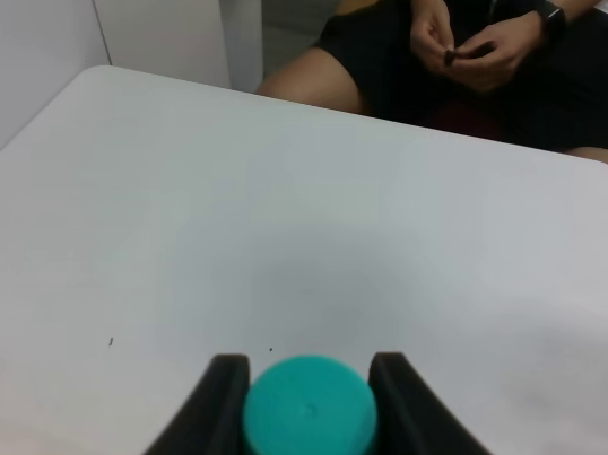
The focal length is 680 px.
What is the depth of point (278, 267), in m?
0.565
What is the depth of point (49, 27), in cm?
68.3
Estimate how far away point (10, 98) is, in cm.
65.9
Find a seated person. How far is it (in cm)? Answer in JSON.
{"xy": [465, 52], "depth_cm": 85.2}
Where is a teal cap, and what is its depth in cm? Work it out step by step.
Location: (311, 423)
Edge pixels: (243, 429), (376, 429)
Apparent span = 376 - 243 = 133 px
Real span: about 1.9 cm
Distance from the camera = focal length * real span / apparent span = 680 * 1.9 / 133 = 9.7 cm
